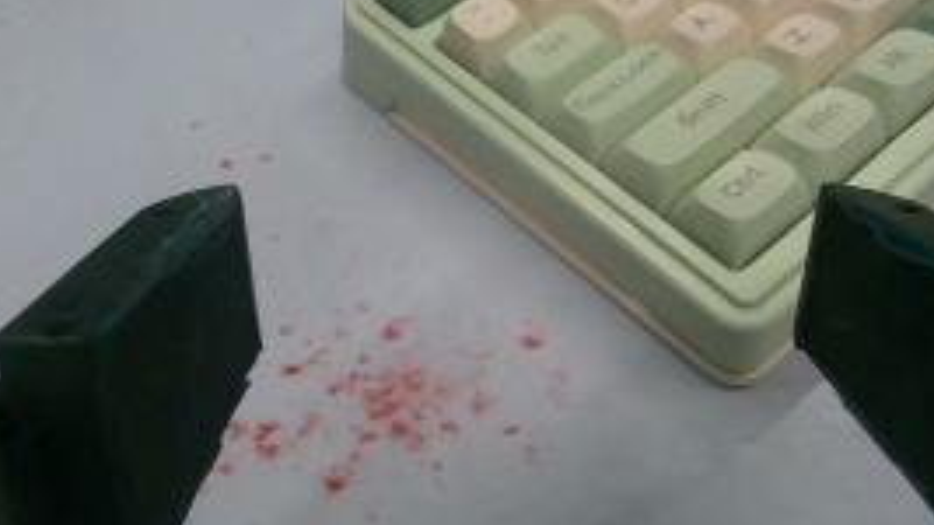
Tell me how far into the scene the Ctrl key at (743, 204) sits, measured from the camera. 5.5 inches
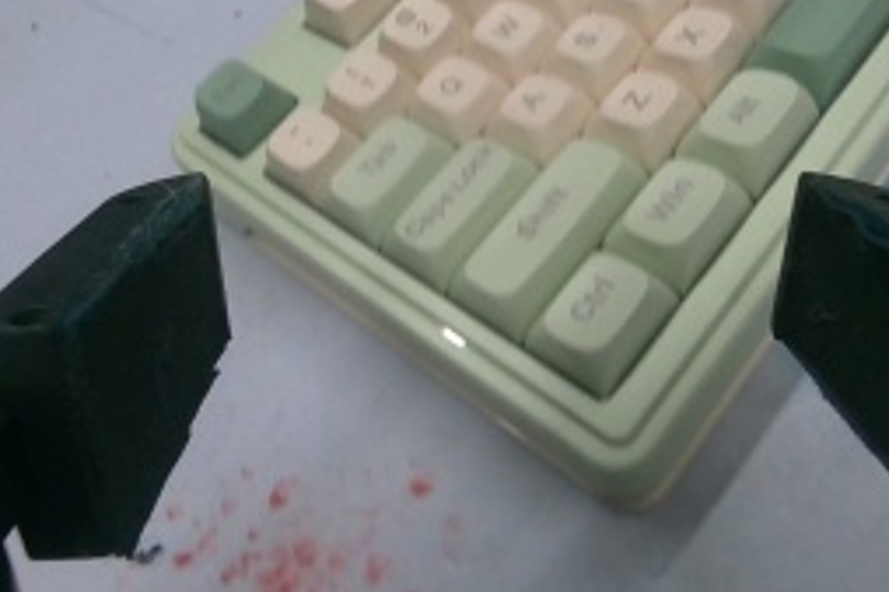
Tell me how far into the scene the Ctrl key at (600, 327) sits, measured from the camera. 5.0 inches
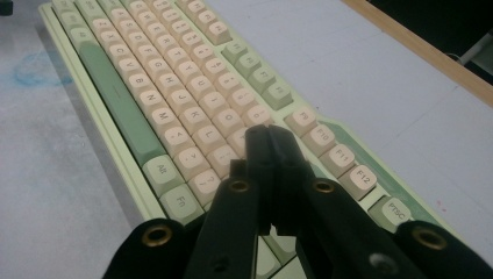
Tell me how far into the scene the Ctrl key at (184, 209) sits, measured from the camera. 5.5 inches
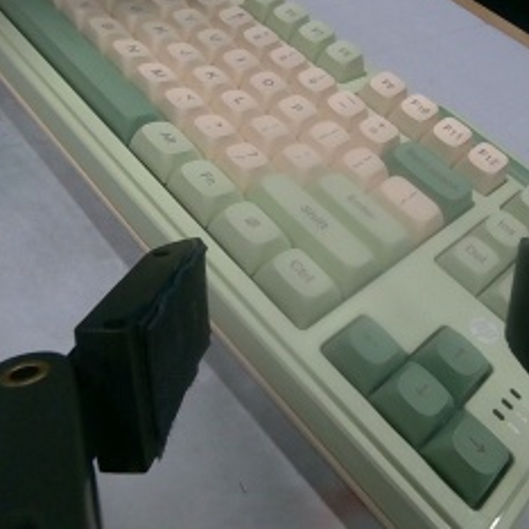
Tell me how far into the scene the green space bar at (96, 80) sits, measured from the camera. 7.2 inches
